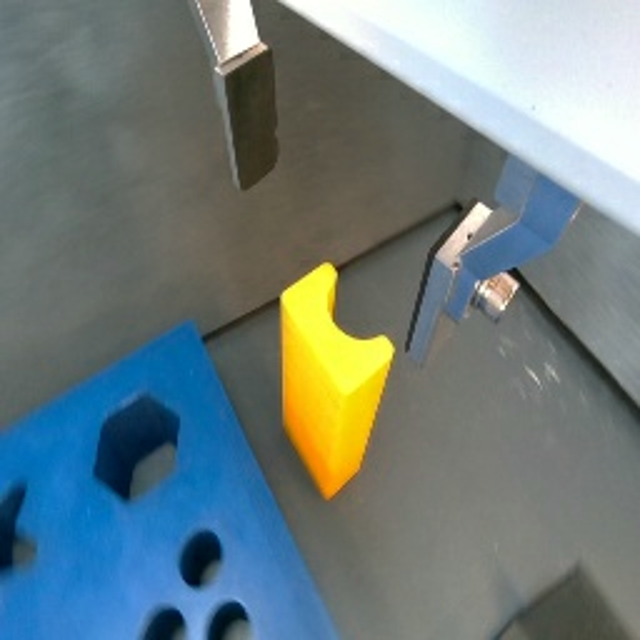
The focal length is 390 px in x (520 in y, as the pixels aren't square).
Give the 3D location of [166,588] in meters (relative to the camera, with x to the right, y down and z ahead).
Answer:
(-0.063, 0.086, 0.165)

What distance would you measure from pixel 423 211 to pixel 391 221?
3.5cm

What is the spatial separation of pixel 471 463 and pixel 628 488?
0.330 feet

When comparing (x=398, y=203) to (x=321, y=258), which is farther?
(x=398, y=203)

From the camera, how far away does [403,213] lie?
33.1 centimetres

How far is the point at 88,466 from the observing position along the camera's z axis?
0.19 meters

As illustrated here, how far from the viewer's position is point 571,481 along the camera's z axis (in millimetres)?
247

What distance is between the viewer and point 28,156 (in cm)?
22.3

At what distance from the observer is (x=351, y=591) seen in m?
0.21

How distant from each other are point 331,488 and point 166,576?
0.09 m

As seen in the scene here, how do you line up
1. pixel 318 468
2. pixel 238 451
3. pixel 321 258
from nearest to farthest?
pixel 238 451 → pixel 318 468 → pixel 321 258

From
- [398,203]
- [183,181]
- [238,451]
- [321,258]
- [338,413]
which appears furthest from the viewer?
[398,203]

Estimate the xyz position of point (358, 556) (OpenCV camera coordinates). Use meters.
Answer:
(0.026, 0.101, 0.222)

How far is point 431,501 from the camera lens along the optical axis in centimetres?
23.8

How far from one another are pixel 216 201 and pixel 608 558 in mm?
295

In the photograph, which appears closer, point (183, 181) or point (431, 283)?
point (431, 283)

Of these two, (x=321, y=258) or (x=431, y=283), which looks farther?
(x=321, y=258)

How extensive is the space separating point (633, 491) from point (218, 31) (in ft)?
1.00

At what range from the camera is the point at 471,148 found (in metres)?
0.35

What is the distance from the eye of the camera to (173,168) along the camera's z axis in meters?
0.25

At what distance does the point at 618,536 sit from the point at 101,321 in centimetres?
33.4

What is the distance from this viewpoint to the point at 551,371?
0.28 m

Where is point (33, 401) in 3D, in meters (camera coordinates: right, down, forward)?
(-0.171, 0.037, 0.237)
